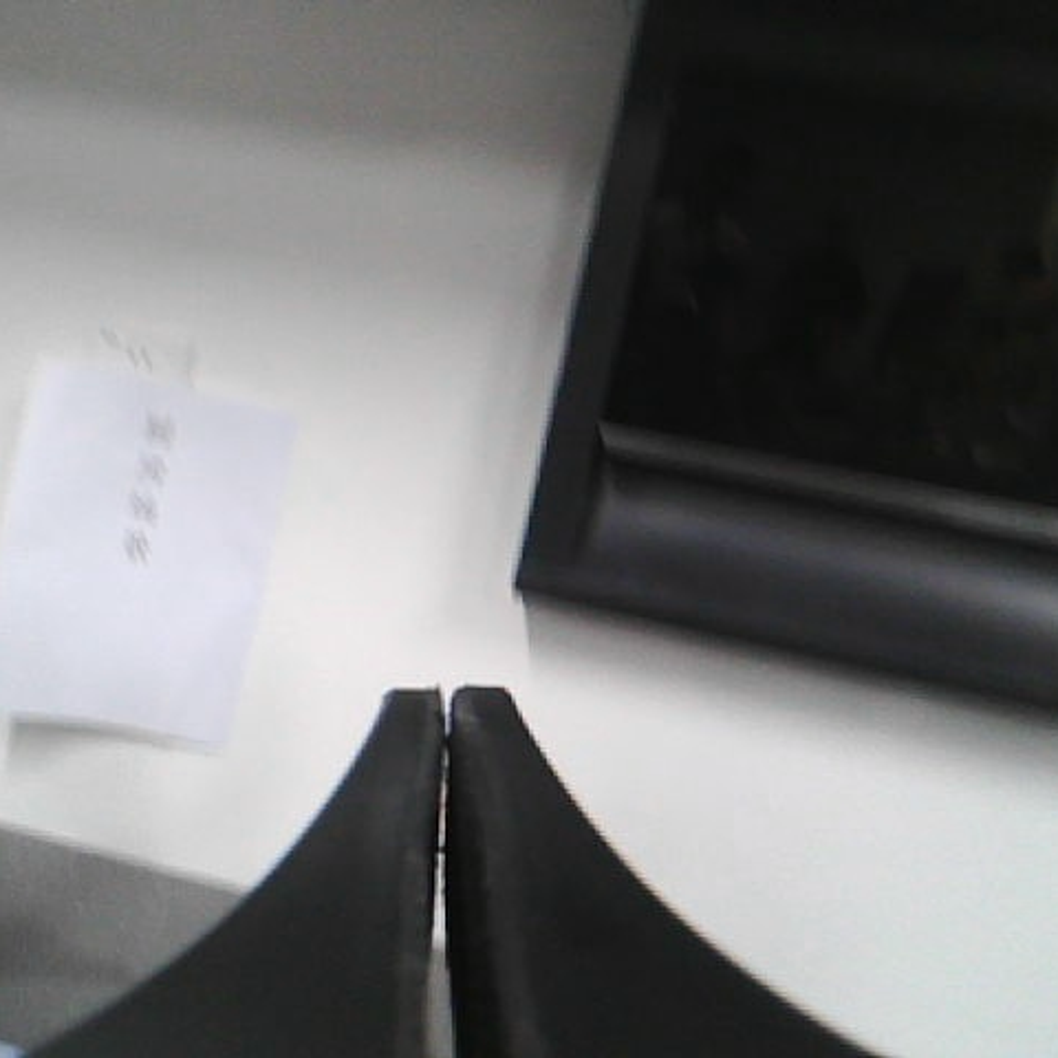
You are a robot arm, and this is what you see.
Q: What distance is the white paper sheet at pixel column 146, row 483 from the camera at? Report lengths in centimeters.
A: 85.0 centimeters
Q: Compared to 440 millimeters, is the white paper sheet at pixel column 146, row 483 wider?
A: no
